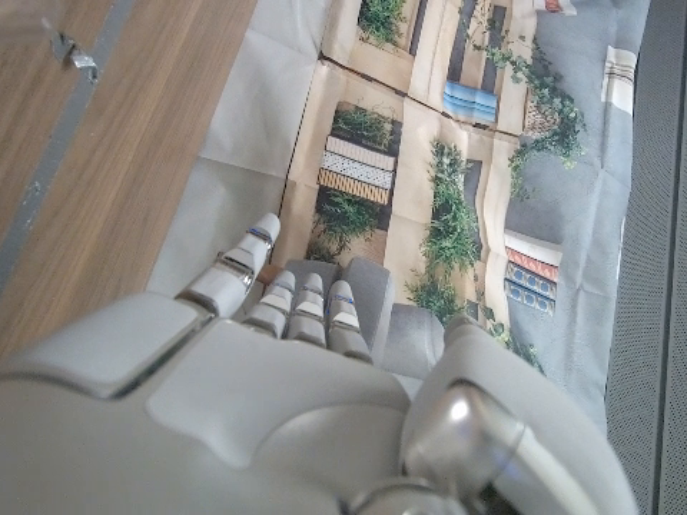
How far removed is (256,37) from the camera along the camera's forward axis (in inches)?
22.39

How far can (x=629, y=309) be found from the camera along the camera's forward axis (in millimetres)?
1099

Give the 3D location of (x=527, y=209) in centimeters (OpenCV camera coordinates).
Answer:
(38.7, -9.2, 64.4)

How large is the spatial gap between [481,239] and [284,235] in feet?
1.199

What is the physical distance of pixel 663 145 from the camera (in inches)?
45.69

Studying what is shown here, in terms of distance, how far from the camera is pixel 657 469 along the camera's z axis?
36.87 inches

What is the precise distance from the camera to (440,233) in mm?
558

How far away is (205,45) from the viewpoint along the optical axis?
42.9cm

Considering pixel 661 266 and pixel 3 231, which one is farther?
pixel 661 266

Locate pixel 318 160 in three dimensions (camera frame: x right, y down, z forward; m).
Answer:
(-0.040, -0.149, 0.542)

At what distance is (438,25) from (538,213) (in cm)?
42.3

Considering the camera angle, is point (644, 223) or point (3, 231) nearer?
point (3, 231)

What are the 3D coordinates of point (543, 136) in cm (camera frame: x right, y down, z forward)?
(42.9, -23.9, 66.1)

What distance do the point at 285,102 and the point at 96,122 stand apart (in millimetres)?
333

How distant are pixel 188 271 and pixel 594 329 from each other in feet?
2.631

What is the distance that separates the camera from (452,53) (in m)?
0.678

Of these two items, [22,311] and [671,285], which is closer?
[22,311]

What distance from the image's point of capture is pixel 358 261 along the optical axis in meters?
0.513

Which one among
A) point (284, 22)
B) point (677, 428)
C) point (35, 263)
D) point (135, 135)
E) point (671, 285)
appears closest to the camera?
point (35, 263)

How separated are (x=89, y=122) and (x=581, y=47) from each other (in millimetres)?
919

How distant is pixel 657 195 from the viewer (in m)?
1.130

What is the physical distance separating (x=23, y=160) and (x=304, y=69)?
1.514 feet

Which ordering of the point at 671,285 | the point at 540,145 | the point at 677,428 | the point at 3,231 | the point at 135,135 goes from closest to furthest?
the point at 3,231 → the point at 135,135 → the point at 540,145 → the point at 677,428 → the point at 671,285
